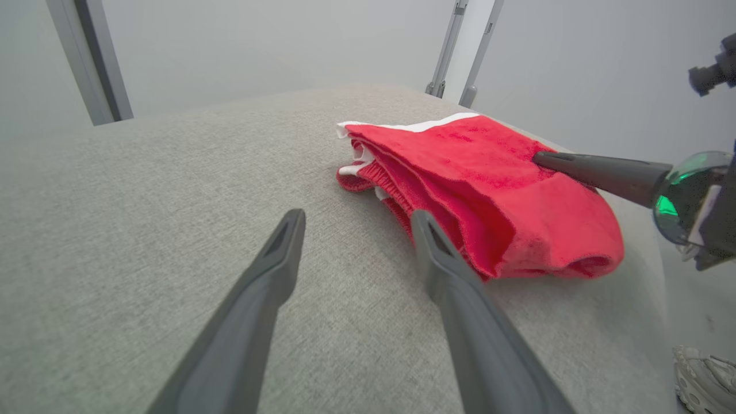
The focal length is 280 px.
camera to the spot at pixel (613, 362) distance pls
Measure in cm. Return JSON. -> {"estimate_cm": 14.6}
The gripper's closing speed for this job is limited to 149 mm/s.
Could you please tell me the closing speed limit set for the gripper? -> 149 mm/s
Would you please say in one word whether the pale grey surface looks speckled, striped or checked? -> Speckled
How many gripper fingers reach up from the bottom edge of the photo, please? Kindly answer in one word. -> Two
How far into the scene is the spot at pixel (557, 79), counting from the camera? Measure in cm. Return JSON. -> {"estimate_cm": 80.1}
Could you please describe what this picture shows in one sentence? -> A red garment with white trim lies on a pale grey surface, with two dark gripper fingers in the foreground and another dark tool touching the fabric from the right.
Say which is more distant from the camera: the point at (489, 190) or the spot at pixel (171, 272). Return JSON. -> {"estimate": "point at (489, 190)"}
